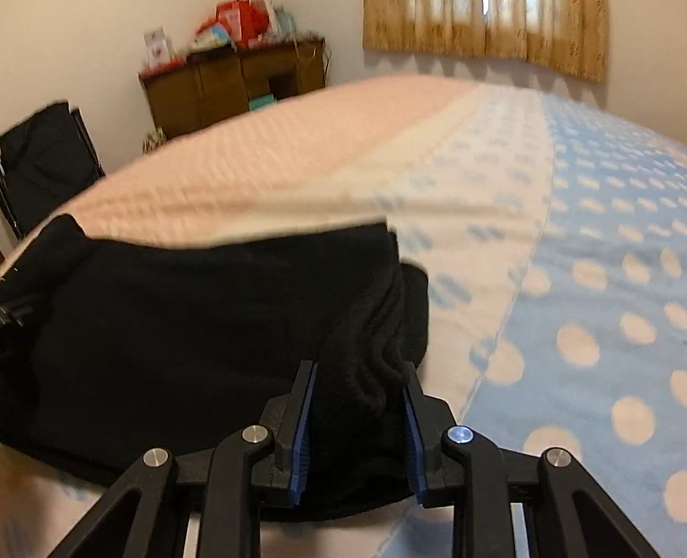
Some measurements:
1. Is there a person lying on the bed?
No, nobody is visible on the bed.
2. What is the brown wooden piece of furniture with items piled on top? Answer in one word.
Desk
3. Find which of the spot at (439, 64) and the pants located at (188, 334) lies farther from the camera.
The spot at (439, 64) sits farther back.
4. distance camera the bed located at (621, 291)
The depth is 0.179 meters.
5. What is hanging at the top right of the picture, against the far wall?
It is a yellowish-tan patterned curtain.
